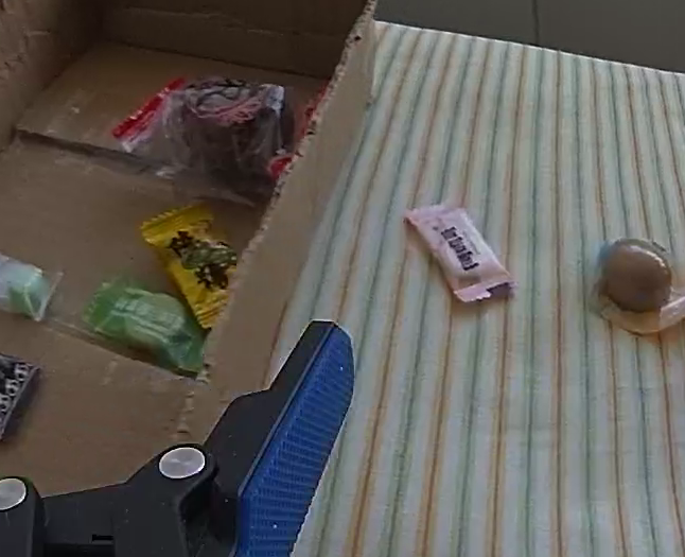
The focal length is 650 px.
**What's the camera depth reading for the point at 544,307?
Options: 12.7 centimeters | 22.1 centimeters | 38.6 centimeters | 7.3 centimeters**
22.1 centimeters

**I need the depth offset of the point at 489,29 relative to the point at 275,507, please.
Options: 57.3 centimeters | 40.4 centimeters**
57.3 centimeters

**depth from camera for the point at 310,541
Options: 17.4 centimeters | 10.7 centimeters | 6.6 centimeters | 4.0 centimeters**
17.4 centimeters

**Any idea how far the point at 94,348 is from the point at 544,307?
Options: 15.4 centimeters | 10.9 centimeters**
15.4 centimeters

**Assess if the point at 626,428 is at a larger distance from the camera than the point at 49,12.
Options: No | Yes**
No

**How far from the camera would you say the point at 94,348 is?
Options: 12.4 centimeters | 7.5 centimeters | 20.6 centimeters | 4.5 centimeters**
20.6 centimeters

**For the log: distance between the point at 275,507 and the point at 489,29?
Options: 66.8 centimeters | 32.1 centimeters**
66.8 centimeters

